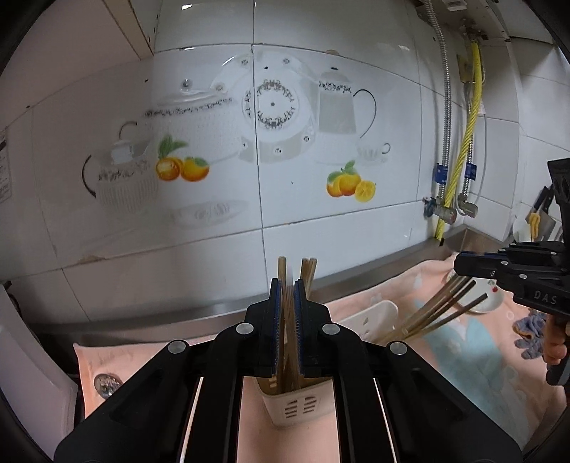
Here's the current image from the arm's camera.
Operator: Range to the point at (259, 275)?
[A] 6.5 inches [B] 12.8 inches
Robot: B
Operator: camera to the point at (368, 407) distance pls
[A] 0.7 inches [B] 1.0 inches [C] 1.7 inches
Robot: C
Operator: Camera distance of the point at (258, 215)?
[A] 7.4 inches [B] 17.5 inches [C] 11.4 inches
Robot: C
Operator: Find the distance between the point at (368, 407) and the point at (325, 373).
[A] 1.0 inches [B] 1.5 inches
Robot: A
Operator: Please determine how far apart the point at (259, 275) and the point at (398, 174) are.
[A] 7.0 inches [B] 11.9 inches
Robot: B
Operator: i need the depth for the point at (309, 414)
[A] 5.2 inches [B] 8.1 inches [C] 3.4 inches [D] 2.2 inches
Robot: B
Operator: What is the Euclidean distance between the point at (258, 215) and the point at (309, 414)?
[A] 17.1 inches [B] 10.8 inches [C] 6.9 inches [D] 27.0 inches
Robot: B
